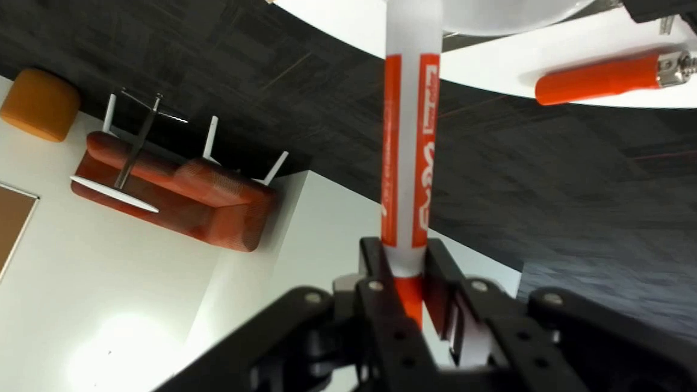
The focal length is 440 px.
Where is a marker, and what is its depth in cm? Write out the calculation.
Position in the image: (406, 151)
Edge pixels: (383, 162), (433, 164)
Apparent span = √((433 − 383)² + (164 − 162)²) = 50 px
Real span ≈ 1.7 cm
Distance = focal length × real span ÷ apparent span = 440 × 1.7 ÷ 50 = 15.0 cm
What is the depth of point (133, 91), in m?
3.40
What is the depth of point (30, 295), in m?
4.18
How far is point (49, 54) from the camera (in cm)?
320.0
